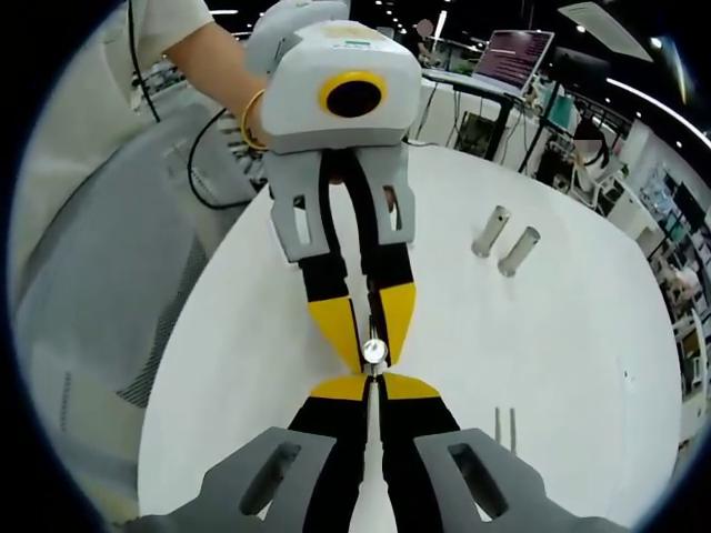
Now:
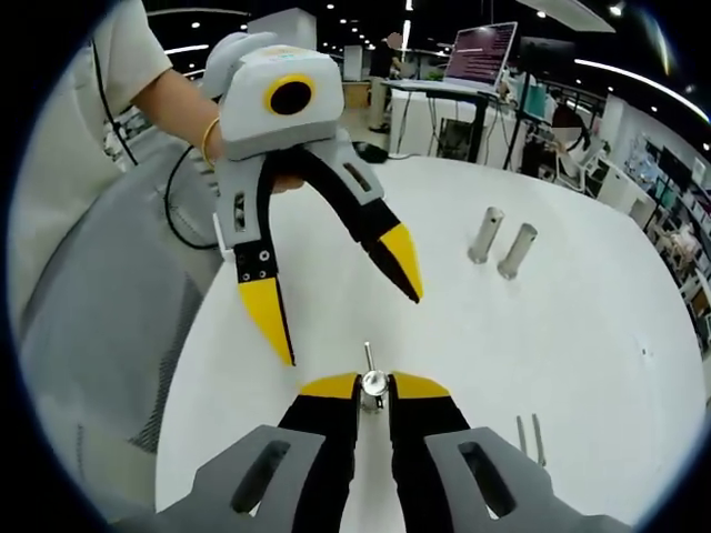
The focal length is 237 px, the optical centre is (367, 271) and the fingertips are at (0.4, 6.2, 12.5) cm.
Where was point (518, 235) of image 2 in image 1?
[521, 237]
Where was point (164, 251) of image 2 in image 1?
[175, 206]
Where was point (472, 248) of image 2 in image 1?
[476, 242]
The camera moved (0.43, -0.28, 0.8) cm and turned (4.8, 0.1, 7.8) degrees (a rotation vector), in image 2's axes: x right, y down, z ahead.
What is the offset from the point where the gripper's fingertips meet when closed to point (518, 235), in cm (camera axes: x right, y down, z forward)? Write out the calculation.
Match in image 1: (521, 237)
Lens distortion: too large to triangulate
Estimated depth ≈ 20.5 cm
Right of the camera ≈ 15.5 cm
Down from the camera ≈ -3.6 cm
From the fingertips = (right, down, depth) - fingertips = (15.5, -3.6, 20.5) - (0.4, 6.2, 12.5) = (15.1, -9.8, 8.0) cm
Between the fingers? no
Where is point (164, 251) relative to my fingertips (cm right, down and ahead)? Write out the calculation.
Match in image 1: (175, 206)
Lens distortion: too large to triangulate
Estimated depth ≈ 19.7 cm
Right of the camera ≈ -23.3 cm
Down from the camera ≈ -2.3 cm
From the fingertips = (right, down, depth) - fingertips = (-23.3, -2.3, 19.7) - (0.4, 6.2, 12.5) = (-23.7, -8.5, 7.2) cm
Between the fingers? no
